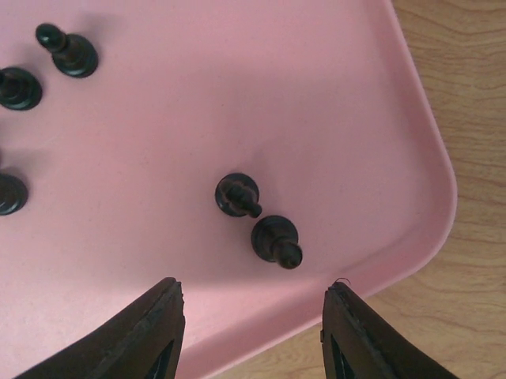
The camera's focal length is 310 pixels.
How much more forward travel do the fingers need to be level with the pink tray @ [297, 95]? 6.3 centimetres.
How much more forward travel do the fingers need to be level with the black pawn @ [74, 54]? 4.5 centimetres.
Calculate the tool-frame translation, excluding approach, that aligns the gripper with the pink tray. 1.6 centimetres to the right; 5.1 centimetres up.
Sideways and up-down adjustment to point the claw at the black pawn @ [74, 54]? 6.5 centimetres to the left; 6.8 centimetres up.
